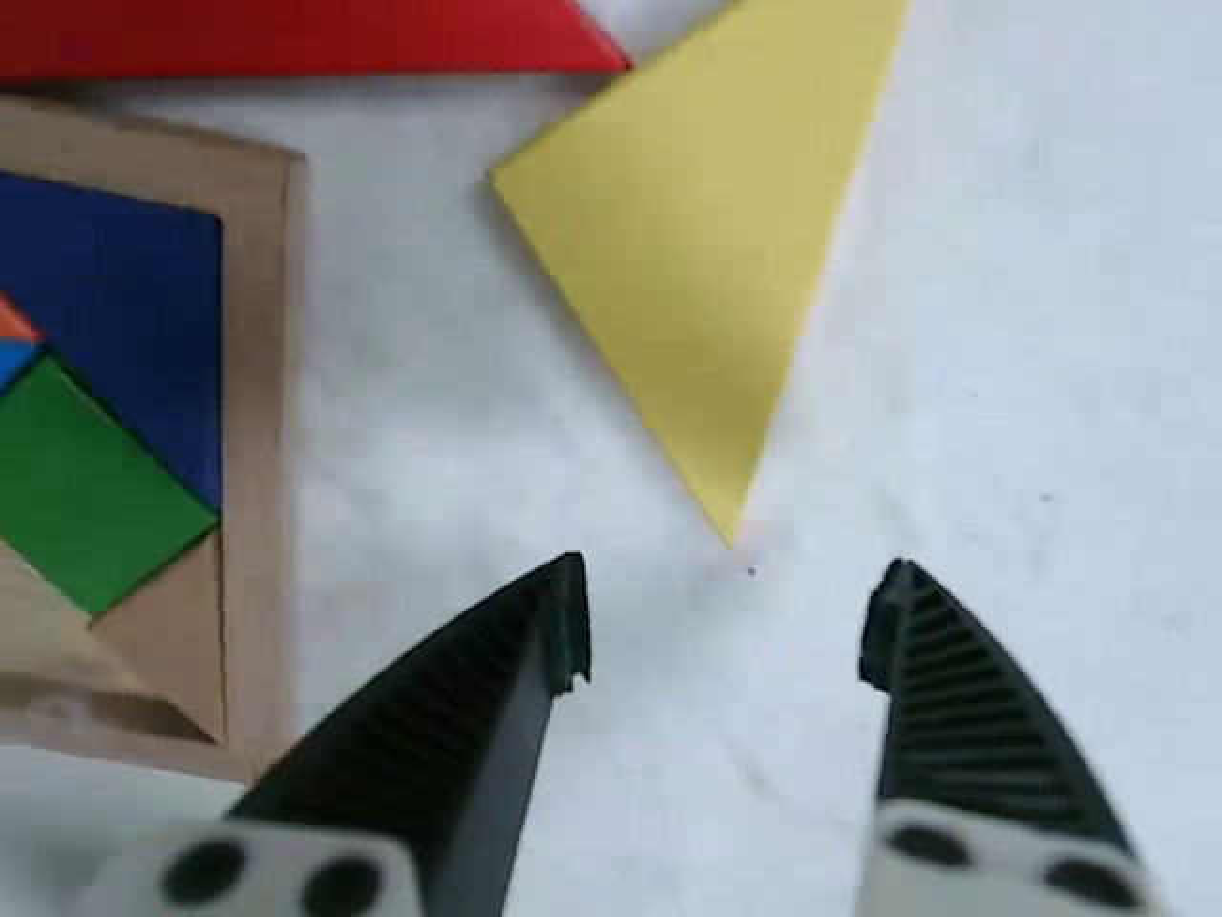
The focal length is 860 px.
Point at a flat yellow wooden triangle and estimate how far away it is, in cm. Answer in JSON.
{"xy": [716, 230], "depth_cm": 12.5}
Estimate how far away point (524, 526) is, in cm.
15.3
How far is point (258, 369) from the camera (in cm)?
13.5
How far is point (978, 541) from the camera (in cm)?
15.1
